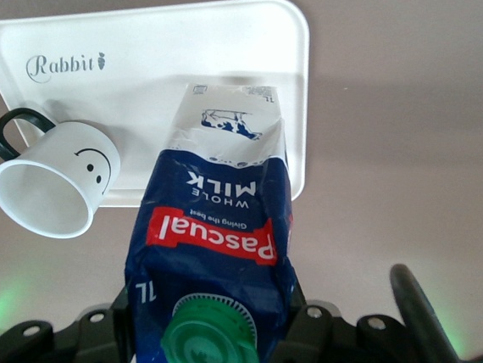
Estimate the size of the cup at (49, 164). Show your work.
Actual span ≈ 11.2 cm
Edges: (32, 231), (61, 123)
Span in pixels = √((61 − 32)² + (231 − 123)²) = 112 px
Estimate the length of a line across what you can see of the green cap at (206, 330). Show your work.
Actual span ≈ 2.9 cm
Edges: (165, 330), (251, 330)
Span in pixels = 251 − 165 = 86 px
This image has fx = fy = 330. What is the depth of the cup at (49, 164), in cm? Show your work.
Distance = focal length × actual span ÷ span in pixels = 330 × 11.2 ÷ 112 = 33.0 cm
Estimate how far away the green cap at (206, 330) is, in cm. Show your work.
Distance = focal length × actual span ÷ span in pixels = 330 × 2.9 ÷ 86 = 11.1 cm
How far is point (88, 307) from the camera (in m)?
0.560
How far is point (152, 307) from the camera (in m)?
0.119
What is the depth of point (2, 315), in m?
0.613
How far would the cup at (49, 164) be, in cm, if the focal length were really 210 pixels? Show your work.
Distance = focal length × actual span ÷ span in pixels = 210 × 11.2 ÷ 112 = 21.0 cm
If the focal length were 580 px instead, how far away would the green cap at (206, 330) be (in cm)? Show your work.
Distance = focal length × actual span ÷ span in pixels = 580 × 2.9 ÷ 86 = 19.6 cm
